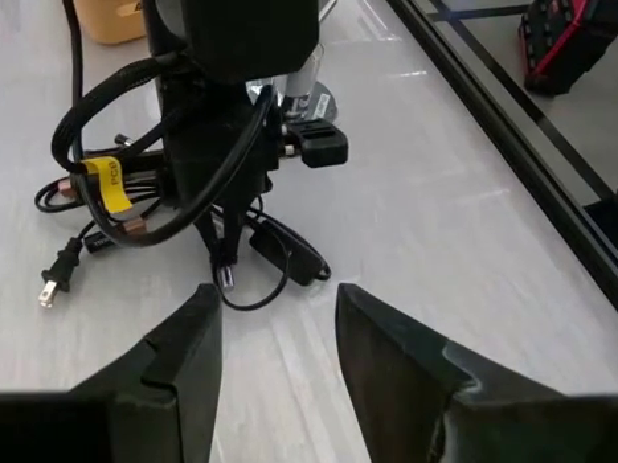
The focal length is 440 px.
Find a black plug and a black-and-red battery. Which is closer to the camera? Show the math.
Black plug: pixel (56, 277), depth ≈ 31.8 cm
Black-and-red battery: pixel (571, 28), depth ≈ 165.7 cm
Comparison: 31.8 < 165.7
Closer: black plug
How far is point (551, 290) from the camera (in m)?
0.365
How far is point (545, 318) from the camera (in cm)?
35.1
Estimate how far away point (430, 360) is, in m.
0.070
